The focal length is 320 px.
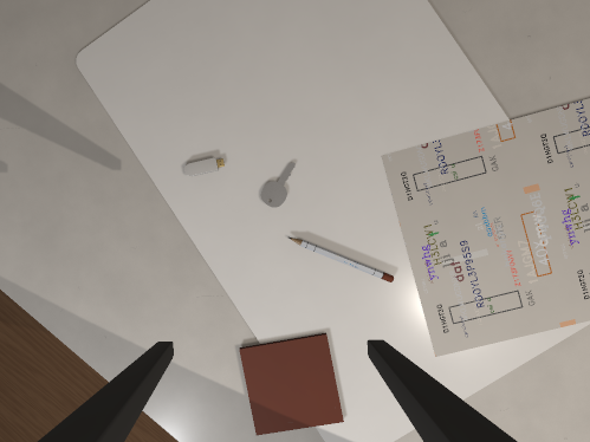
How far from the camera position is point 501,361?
35.6 cm

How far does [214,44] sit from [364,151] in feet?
0.621

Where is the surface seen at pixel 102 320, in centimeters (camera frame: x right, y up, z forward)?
(-20.9, -10.8, 32.5)

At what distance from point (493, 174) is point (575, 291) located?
139 millimetres

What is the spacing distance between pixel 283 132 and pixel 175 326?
0.762ft

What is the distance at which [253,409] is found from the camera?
0.334 m

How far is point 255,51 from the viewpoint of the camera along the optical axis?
0.326 metres

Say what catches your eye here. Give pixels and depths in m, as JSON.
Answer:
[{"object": "plug", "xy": [203, 167], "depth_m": 0.320}, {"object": "key", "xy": [277, 189], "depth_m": 0.330}, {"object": "tile", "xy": [291, 384], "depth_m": 0.336}, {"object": "pencil", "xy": [344, 259], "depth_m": 0.334}]

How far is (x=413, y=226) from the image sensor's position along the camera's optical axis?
0.344 m

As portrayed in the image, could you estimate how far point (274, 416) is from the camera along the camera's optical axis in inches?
13.23

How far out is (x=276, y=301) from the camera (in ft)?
1.104

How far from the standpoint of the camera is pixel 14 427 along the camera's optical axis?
954 millimetres

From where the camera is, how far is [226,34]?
1.060ft

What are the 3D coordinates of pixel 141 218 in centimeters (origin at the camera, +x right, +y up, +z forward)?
(-16.5, 0.3, 32.5)

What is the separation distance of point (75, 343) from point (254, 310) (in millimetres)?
199
